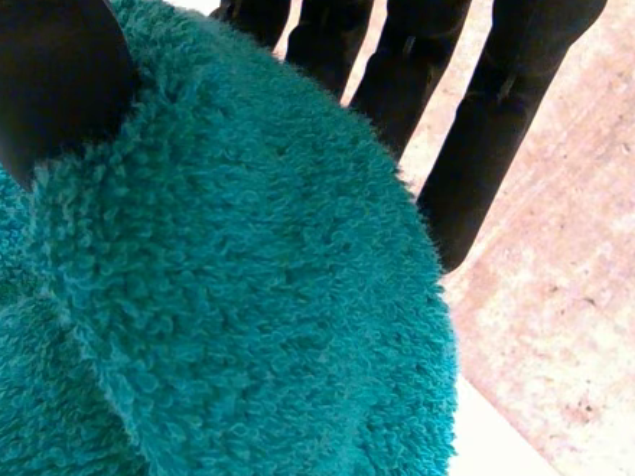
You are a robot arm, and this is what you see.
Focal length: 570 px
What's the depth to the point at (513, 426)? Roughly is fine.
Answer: 69 cm
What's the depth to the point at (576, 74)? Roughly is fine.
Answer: 70 cm
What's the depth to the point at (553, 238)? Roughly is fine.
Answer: 69 cm
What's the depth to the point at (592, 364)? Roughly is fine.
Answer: 65 cm
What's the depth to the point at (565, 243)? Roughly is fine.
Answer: 68 cm
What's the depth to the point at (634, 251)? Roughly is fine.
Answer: 65 cm
